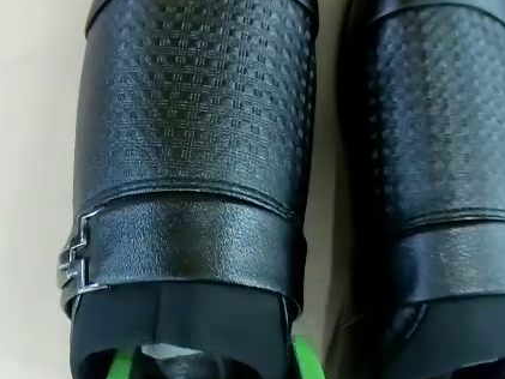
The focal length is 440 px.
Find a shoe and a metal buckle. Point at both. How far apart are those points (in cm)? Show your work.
Shoe: pixel (184, 254), depth ≈ 10.6 cm
Metal buckle: pixel (74, 282), depth ≈ 11.6 cm
Difference across the image ≈ 3.2 cm
Depth difference = 11.6 - 10.6 = 1.0 cm
Straight-line distance = √(difference across the image² + depth difference²) = √(3.2² + 1.0²) = 3.4 cm
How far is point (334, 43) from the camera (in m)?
0.164
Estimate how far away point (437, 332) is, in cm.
10.9
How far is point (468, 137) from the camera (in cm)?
11.4
